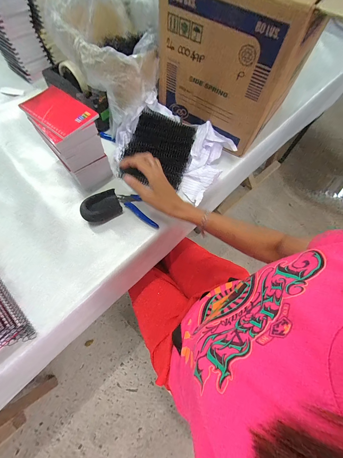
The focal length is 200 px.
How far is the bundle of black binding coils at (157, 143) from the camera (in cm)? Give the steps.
Edges: (172, 119), (144, 184)
Actual size ≈ 18.1 cm
Size in the image = √((172 - 144)² + (184 - 119)²) = 71 px
Distance from the camera = focal length × actual size / size in the image = 200 × 18.1 / 71 = 51.0 cm
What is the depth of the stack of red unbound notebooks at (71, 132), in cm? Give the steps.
Edges: (42, 91), (109, 179)
Actual size ≈ 24.4 cm
Size in the image = √((109 - 42)² + (179 - 91)²) = 111 px
Distance from the camera = focal length × actual size / size in the image = 200 × 24.4 / 111 = 44.0 cm
